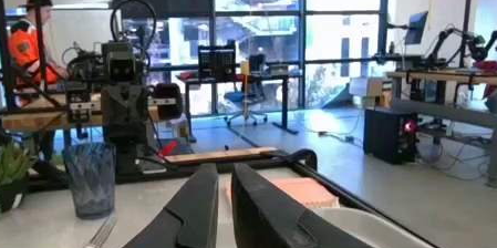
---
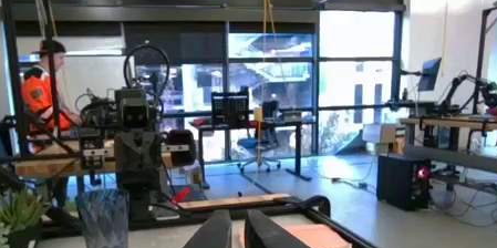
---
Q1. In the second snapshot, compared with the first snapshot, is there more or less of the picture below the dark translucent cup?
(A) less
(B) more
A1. A

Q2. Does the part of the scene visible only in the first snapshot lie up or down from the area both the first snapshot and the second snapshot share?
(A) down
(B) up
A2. A

